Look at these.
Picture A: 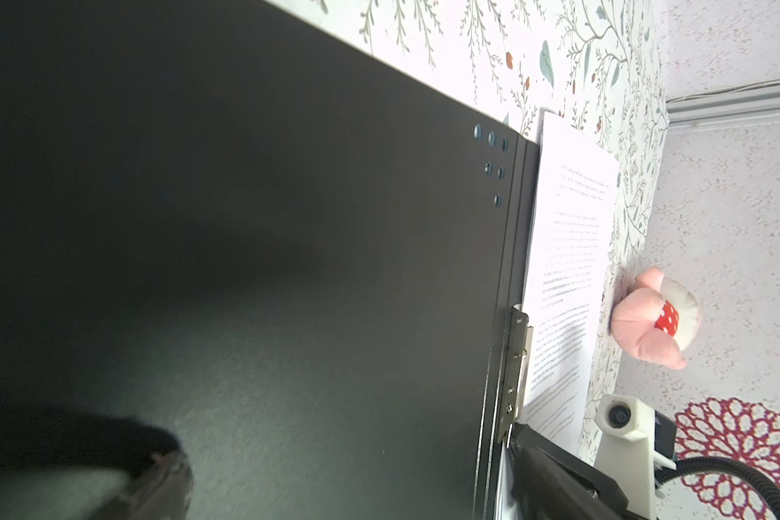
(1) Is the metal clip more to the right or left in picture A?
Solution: right
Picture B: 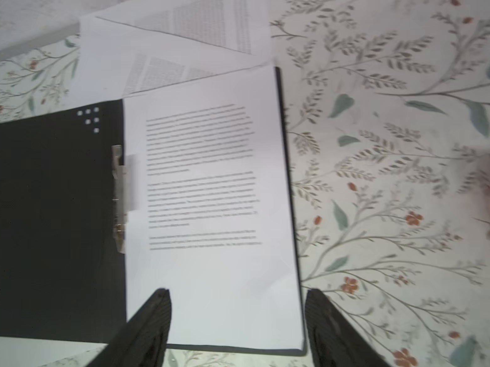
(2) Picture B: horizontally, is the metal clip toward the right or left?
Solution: left
